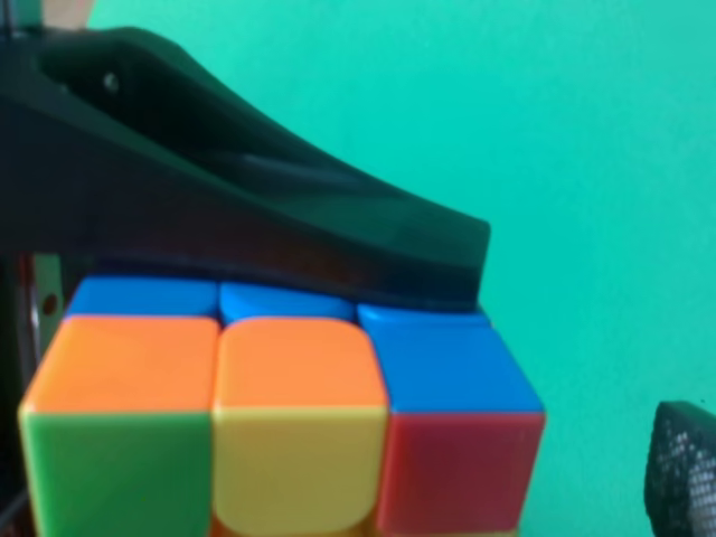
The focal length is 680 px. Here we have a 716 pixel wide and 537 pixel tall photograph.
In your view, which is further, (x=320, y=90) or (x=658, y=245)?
(x=320, y=90)

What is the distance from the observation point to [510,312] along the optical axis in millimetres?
381

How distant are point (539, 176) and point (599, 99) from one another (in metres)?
0.049

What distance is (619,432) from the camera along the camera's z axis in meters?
0.345

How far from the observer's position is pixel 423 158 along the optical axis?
0.420 meters

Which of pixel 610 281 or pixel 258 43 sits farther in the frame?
pixel 258 43

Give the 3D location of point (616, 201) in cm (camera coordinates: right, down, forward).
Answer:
(13.0, -3.4, 34.9)

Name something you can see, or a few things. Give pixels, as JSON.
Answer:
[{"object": "cube", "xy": [281, 415]}]

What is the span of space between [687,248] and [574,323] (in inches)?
2.60

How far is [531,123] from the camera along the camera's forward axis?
0.378 metres

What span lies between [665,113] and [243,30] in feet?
1.051

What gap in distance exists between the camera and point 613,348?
34.7 centimetres

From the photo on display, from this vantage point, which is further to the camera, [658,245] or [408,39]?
[408,39]

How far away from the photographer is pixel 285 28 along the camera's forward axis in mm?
496

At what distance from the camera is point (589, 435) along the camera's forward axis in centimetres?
35.4

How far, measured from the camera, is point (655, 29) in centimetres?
34.0

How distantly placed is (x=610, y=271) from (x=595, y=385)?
0.059 meters

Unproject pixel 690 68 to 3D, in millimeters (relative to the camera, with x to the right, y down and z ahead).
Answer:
(158, -96, 330)
